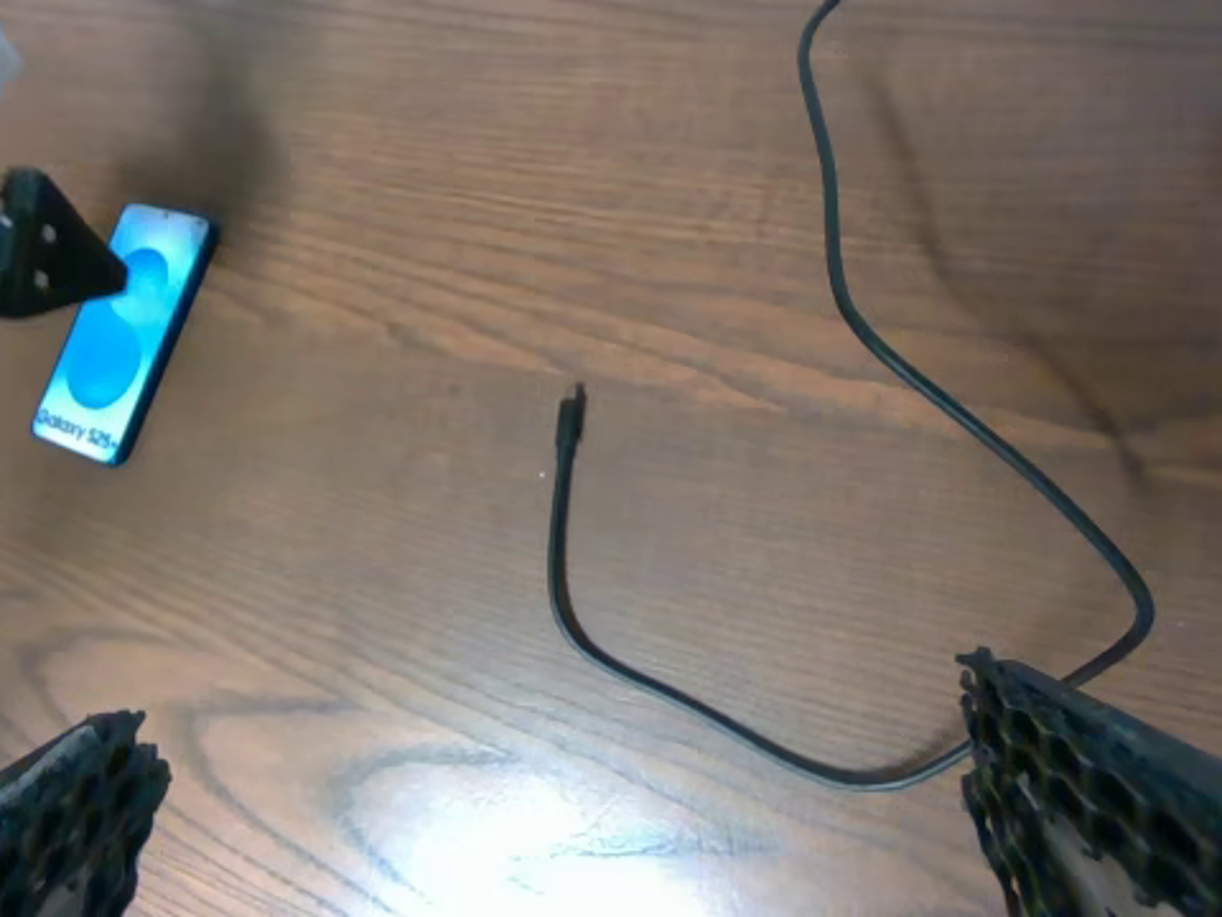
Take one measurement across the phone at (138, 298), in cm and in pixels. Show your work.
True size ≈ 15.3 cm
Endpoints: (75, 452), (174, 212)
Size in the image = √((174 − 75)² + (452 − 212)²) = 260 px
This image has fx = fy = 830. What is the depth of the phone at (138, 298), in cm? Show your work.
Depth = focal length × true size ÷ size in the image = 830 × 15.3 ÷ 260 = 48.8 cm
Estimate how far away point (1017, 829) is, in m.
0.09
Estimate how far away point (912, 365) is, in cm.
35.9
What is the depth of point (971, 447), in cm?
34.5
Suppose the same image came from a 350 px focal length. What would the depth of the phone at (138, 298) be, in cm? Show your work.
Depth = focal length × true size ÷ size in the image = 350 × 15.3 ÷ 260 = 20.6 cm
